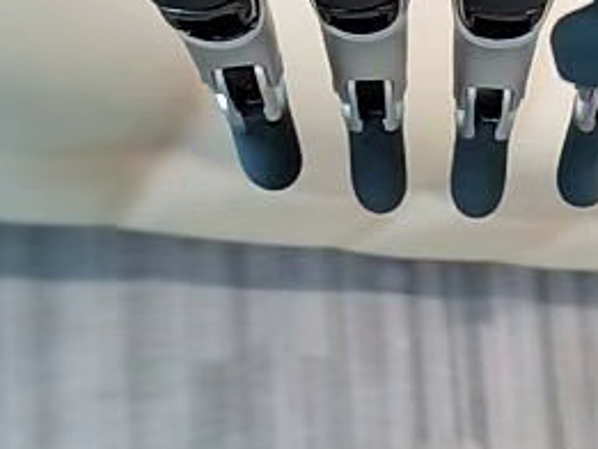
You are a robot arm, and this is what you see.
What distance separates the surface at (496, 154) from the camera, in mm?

178 mm from the camera.

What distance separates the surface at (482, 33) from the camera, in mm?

144 mm from the camera.

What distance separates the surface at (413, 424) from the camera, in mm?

738 mm from the camera.

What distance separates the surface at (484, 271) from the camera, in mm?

829 mm from the camera.

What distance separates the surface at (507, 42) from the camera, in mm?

144 mm from the camera.

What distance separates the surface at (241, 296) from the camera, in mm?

692 mm from the camera.

